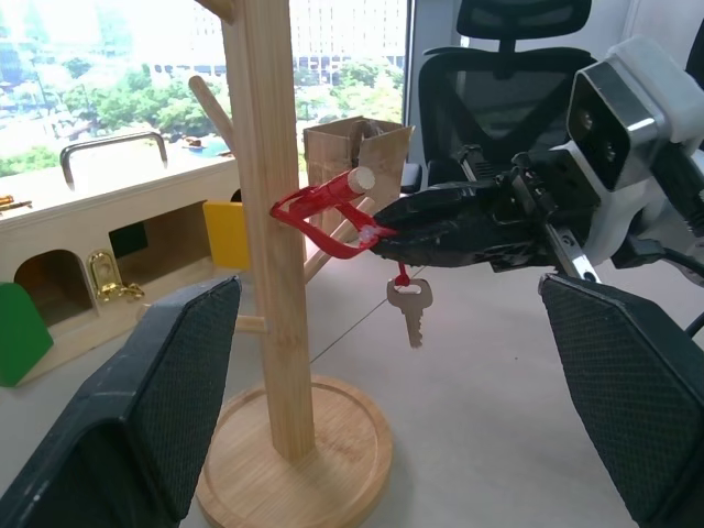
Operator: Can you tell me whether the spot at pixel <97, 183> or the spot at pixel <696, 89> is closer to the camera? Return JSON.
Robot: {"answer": "spot at pixel <696, 89>"}
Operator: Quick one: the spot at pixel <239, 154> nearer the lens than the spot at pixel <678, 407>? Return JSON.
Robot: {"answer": false}
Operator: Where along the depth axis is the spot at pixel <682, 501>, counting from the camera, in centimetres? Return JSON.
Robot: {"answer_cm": 6.3}
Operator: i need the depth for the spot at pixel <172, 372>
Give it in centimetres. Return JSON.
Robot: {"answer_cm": 6.6}
